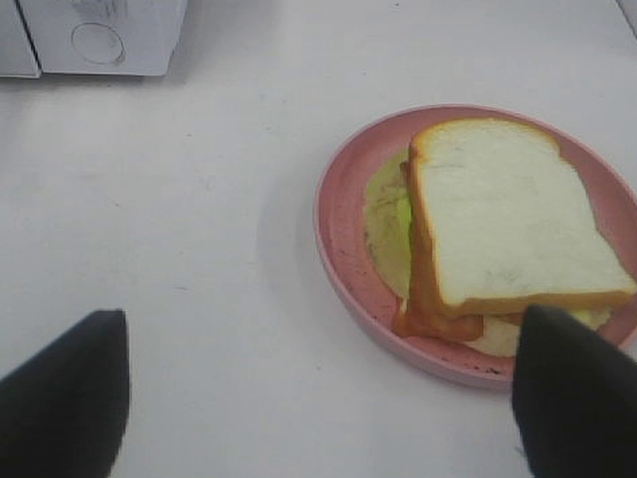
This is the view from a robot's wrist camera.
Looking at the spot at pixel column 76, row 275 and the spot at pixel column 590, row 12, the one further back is the spot at pixel column 590, row 12.
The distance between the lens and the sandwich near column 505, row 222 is 38.5 cm.
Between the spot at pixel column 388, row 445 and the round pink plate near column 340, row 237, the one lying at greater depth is the round pink plate near column 340, row 237.
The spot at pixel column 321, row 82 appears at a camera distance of 53.3 cm.
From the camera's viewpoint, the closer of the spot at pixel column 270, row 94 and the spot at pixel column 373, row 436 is the spot at pixel column 373, row 436.
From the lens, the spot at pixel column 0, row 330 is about 39.4 cm away.
